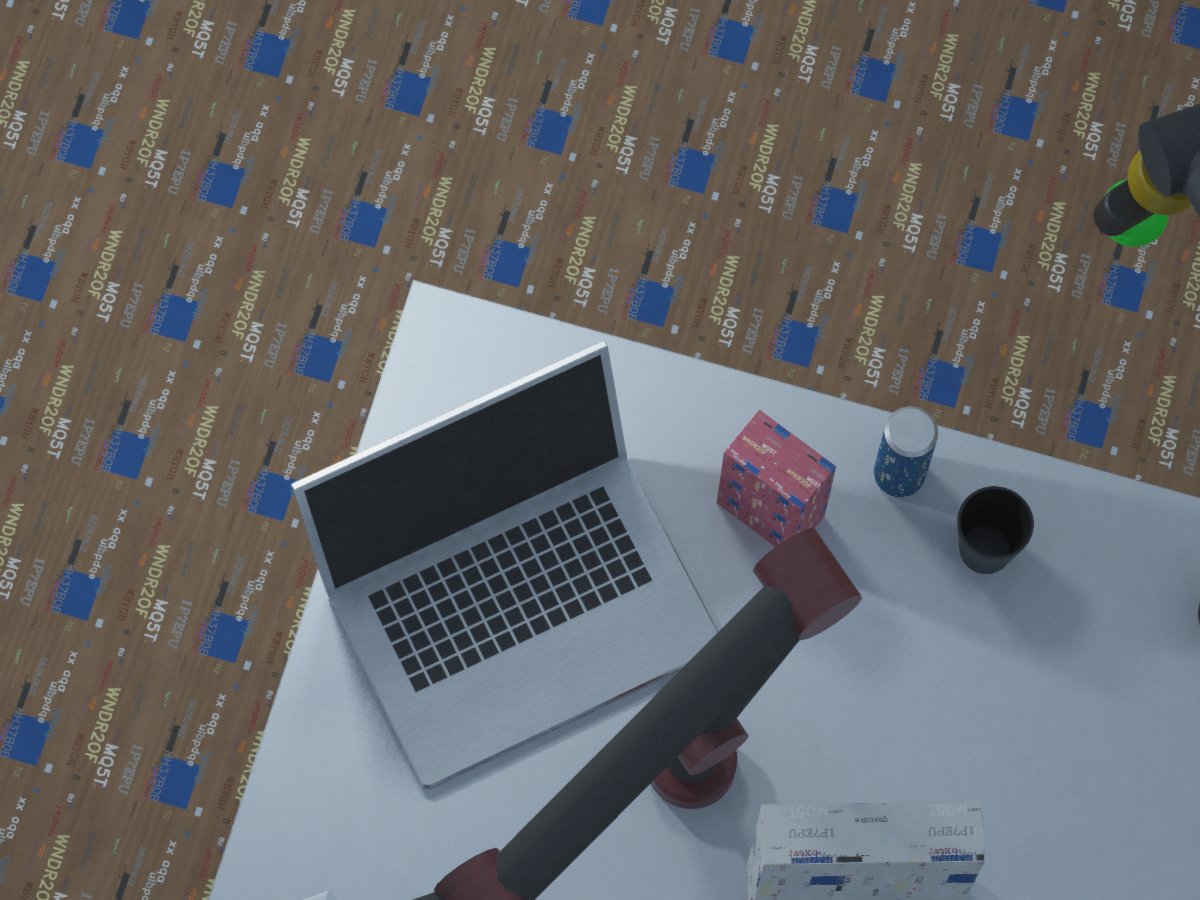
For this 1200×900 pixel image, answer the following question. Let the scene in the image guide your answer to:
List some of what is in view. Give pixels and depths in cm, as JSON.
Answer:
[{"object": "cup", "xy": [993, 528], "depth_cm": 372.3}, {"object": "box", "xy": [774, 481], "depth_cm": 357.2}]

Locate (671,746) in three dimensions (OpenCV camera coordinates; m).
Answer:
(0.063, 0.260, 3.220)

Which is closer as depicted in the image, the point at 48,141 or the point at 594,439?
the point at 594,439

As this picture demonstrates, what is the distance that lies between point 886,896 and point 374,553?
0.61 m

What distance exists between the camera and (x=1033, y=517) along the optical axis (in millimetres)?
3732

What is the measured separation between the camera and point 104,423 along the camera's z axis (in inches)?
175.23

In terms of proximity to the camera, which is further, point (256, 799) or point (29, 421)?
point (29, 421)

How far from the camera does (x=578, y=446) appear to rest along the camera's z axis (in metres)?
3.67

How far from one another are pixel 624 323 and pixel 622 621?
88.9cm

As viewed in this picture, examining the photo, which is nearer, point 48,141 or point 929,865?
point 929,865

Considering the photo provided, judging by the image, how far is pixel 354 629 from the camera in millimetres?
3670

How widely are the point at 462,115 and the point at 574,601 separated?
42.62 inches

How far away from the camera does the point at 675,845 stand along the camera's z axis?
3.62 meters

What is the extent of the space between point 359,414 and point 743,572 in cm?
88.5

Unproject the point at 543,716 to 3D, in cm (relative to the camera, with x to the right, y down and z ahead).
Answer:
(-5.6, 26.4, 364.4)

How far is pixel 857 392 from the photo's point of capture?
4.48 meters

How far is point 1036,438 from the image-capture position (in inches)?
175.69

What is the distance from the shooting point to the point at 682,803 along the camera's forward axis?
3606 mm
